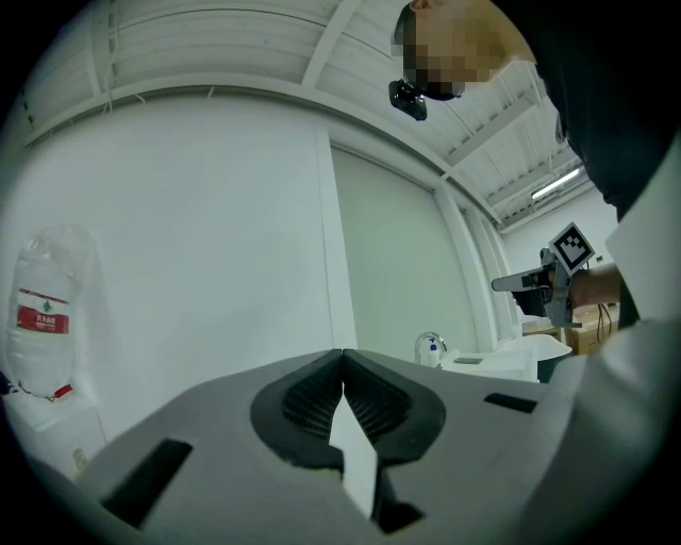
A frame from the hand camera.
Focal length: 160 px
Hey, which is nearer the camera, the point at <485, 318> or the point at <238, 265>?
point at <238, 265>

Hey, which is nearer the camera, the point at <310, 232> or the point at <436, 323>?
point at <310, 232>

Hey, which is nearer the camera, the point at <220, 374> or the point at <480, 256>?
point at <220, 374>

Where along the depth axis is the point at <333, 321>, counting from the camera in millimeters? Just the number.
548

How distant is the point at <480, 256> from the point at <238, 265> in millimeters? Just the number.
3050

